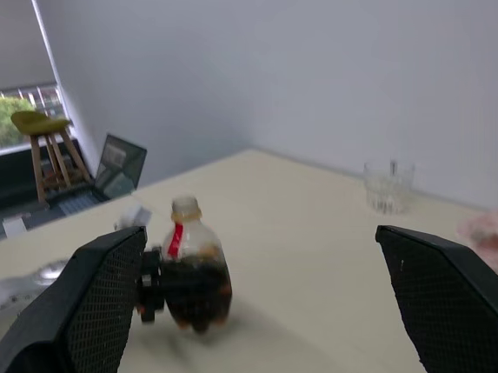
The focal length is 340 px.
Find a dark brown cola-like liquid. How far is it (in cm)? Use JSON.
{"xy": [199, 297], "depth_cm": 33.3}
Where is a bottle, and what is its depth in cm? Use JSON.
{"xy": [193, 256], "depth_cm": 32.9}
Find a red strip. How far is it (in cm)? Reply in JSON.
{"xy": [177, 235], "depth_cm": 32.7}
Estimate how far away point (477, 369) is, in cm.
6.4
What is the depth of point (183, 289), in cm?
32.9
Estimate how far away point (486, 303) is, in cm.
6.1
